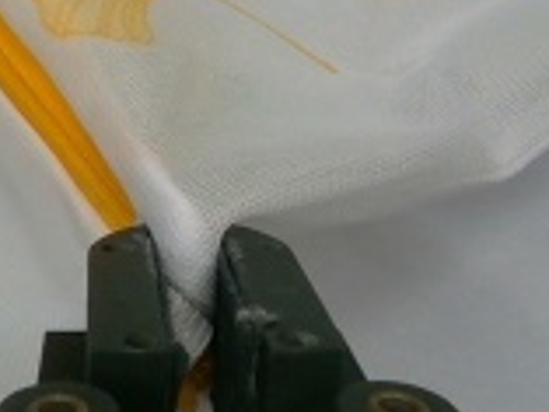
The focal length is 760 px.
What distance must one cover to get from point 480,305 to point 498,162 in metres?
0.031

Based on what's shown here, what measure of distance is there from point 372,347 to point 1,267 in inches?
3.30

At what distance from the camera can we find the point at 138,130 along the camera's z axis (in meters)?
0.116

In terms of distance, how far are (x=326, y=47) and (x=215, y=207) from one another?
0.281 ft

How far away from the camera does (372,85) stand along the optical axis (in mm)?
177

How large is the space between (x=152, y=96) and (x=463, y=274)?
0.078m

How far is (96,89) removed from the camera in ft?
0.398

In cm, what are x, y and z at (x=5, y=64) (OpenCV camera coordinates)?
(-5.0, -2.6, 13.7)

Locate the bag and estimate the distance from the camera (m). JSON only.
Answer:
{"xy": [309, 113], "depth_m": 0.157}

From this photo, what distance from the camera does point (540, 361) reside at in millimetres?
158

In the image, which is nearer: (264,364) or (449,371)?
(264,364)

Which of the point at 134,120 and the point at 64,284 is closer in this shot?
the point at 134,120

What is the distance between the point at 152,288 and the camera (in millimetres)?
89

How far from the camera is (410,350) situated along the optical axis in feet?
0.526

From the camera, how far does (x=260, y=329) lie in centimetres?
8.0

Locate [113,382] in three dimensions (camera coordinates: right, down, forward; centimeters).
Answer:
(-1.6, 1.8, 7.4)

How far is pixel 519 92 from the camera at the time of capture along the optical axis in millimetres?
177
